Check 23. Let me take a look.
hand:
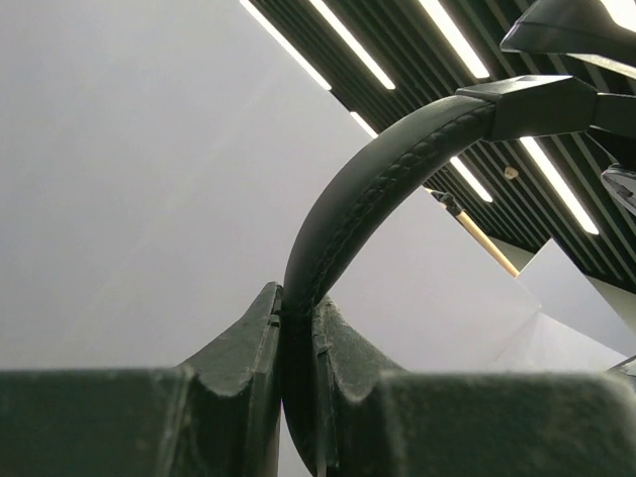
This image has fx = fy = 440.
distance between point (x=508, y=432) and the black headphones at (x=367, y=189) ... 7.7 cm.
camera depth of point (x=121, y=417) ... 3.1 cm.
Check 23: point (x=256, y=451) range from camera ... 6.4 cm.
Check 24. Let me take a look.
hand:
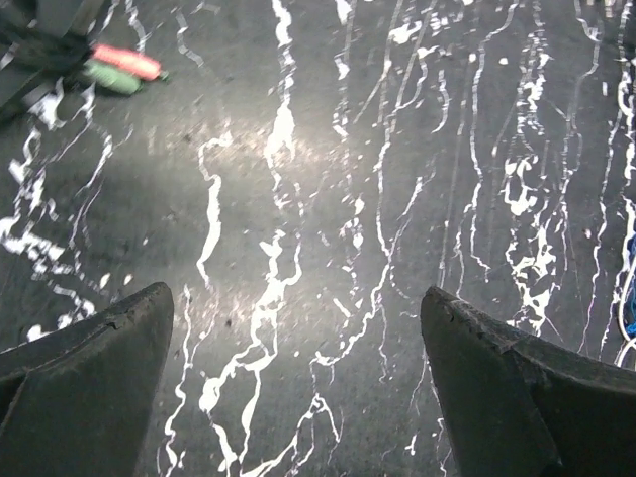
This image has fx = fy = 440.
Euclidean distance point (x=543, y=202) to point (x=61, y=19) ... 32.7 cm.
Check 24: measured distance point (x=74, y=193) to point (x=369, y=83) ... 18.0 cm.
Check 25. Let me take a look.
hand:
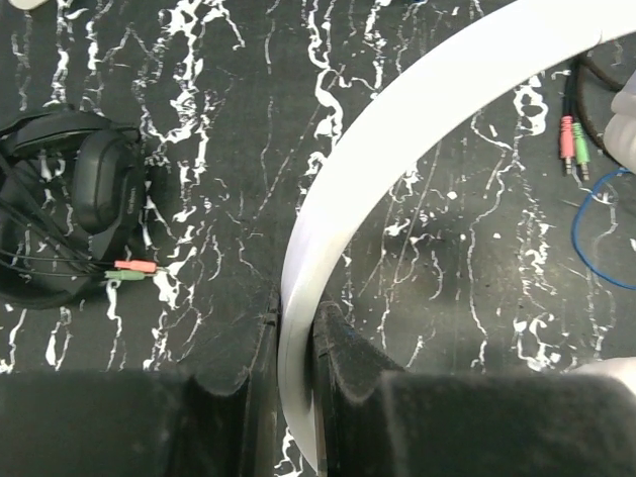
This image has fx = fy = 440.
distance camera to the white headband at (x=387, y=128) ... 8.8 cm.
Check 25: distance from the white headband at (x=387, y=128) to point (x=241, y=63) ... 36.1 cm.
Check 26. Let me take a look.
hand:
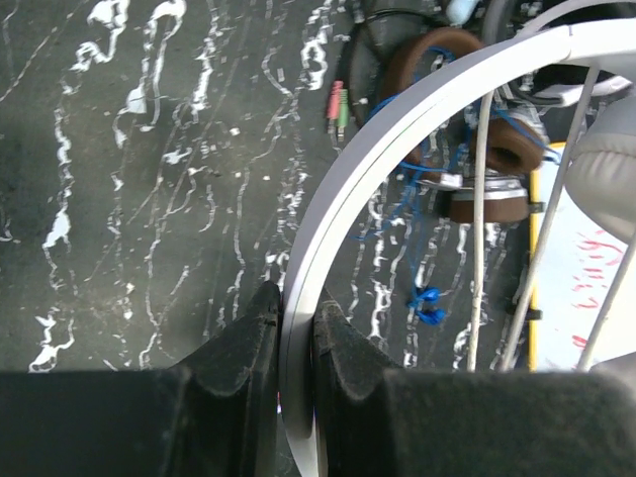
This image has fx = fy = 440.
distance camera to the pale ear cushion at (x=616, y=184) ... 11.5 cm.
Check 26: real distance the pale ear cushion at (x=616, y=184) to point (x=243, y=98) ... 30.4 cm.
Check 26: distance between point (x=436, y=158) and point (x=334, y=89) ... 15.3 cm.
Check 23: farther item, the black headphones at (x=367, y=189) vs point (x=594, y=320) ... Point (x=594, y=320).
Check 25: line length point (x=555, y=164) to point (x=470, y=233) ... 8.9 cm.
